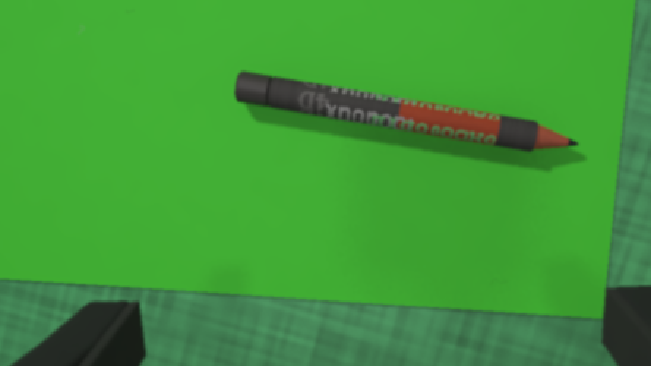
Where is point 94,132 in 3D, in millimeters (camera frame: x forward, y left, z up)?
(249, 82, 18)

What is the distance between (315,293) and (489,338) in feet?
0.214

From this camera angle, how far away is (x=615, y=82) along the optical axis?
23.2 cm

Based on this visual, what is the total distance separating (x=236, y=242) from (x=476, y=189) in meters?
0.088

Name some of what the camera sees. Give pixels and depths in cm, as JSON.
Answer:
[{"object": "pen", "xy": [395, 113], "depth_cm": 22.9}]

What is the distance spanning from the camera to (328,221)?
0.245m

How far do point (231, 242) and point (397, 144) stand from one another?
0.069 metres

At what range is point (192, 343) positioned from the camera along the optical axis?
0.837 feet

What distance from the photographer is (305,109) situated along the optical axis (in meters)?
0.233

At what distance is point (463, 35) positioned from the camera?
0.235m

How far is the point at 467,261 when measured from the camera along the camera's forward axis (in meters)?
0.243

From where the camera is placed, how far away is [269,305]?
25.1 cm

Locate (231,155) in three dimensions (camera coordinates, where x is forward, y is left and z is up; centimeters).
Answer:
(24.6, 3.3, 1.0)

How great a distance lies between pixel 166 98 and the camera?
9.68 inches
